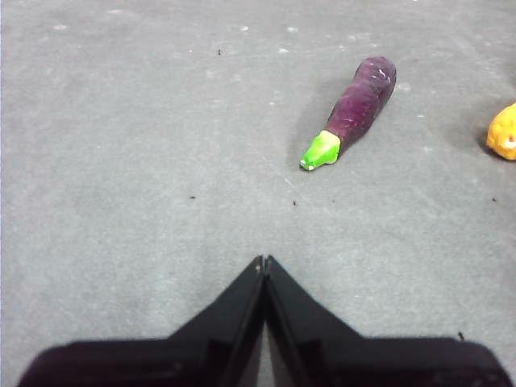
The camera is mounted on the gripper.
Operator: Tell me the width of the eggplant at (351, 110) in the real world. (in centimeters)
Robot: 3.6
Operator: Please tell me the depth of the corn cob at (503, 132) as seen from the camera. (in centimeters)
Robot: 29.4
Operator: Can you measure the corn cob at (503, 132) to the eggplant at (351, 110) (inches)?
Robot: 4.8
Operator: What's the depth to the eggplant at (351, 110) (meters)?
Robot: 0.300
